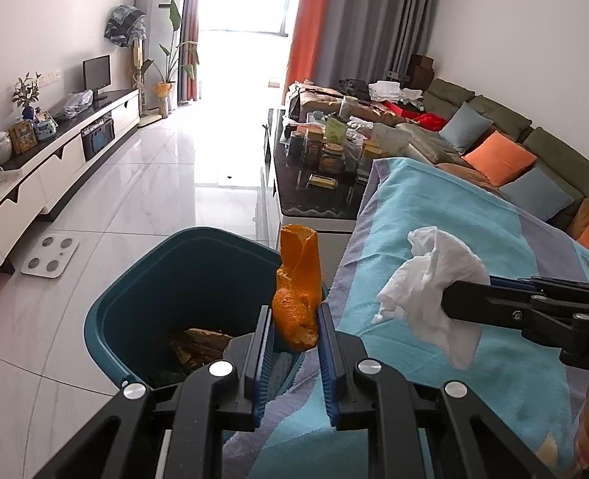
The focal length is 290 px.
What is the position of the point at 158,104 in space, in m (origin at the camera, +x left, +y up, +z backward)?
(1.540, 1.529, -2.690)

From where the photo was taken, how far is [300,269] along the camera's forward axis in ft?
0.395

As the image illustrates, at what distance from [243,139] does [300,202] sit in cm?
177.7

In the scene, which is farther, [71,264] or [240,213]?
[240,213]

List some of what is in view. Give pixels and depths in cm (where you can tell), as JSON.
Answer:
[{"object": "tiled floor", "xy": [151, 201], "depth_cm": 147.6}, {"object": "curled orange peel", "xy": [298, 294], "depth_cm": 11.7}, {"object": "teal cloth", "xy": [375, 359]}, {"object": "teal bin", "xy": [141, 294]}]

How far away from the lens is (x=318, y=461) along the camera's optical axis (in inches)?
4.61

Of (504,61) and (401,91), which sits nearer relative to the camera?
(504,61)

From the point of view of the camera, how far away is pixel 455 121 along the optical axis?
2027 millimetres

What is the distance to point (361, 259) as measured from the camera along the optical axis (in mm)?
245

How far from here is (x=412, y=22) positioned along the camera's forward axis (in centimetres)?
268.4

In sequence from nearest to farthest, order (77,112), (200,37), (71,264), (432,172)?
(432,172), (71,264), (77,112), (200,37)

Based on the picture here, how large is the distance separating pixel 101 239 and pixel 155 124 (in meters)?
1.872

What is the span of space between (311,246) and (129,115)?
8.986 feet

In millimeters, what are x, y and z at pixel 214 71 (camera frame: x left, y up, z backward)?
(1087, 2281, -3279)

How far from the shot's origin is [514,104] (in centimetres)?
171.0

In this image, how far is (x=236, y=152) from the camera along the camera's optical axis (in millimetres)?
2182

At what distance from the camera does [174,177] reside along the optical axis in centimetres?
173.1

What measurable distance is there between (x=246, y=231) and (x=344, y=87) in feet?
7.429
